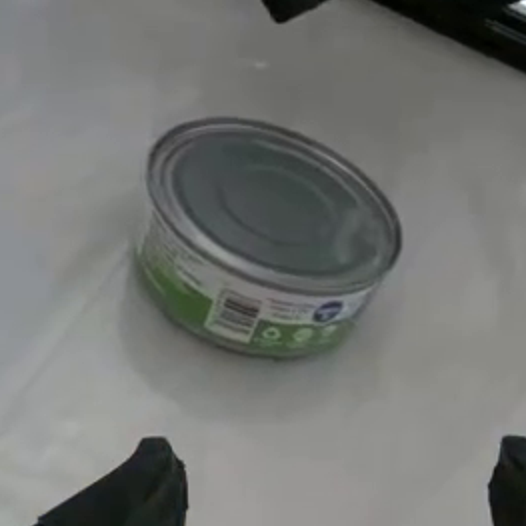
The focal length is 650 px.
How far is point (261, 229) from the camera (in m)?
0.197
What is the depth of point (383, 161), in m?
0.321
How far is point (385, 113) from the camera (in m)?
0.358
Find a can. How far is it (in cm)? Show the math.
Location: (271, 235)
Edges: (149, 203), (380, 280)
Apparent size = sqrt((380 - 149)**2 + (280 - 203)**2) = 243 px
Physical size ~ 7.3 cm
Distance from the camera = focal length * physical size / apparent size = 650 * 7.3 / 243 = 19.5 cm
